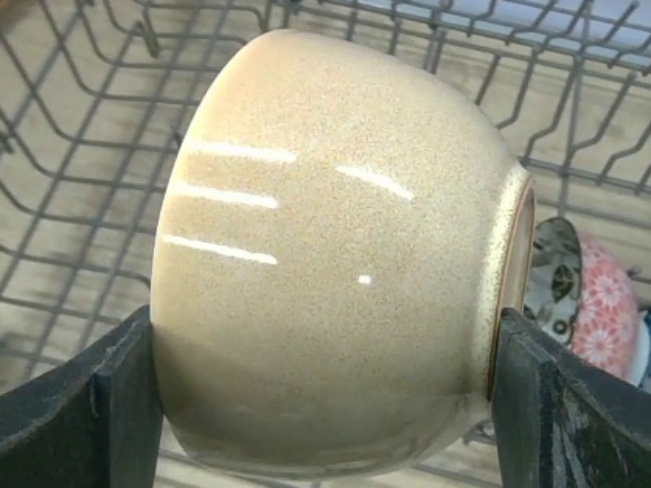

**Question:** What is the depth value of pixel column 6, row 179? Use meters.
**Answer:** about 0.474 metres

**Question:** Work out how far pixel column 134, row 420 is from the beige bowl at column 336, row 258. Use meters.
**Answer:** about 0.046 metres

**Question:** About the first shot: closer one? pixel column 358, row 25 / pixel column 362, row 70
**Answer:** pixel column 362, row 70

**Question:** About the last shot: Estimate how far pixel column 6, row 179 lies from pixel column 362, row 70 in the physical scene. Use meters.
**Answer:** about 0.402 metres

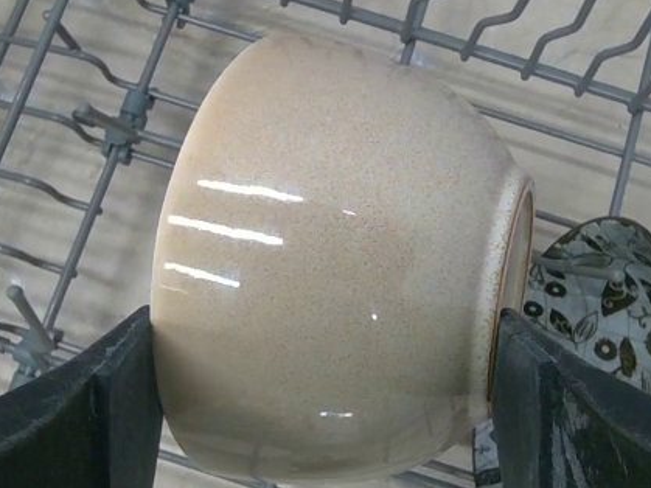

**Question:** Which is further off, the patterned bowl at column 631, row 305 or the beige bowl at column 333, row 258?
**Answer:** the patterned bowl

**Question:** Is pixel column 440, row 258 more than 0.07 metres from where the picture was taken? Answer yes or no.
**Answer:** yes

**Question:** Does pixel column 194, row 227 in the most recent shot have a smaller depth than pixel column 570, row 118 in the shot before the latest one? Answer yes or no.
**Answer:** yes

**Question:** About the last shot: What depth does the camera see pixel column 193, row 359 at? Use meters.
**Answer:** about 0.128 metres

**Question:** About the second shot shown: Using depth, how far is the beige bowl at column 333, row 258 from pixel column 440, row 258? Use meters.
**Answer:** about 0.020 metres

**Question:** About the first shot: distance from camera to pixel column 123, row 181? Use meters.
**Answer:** about 0.475 metres

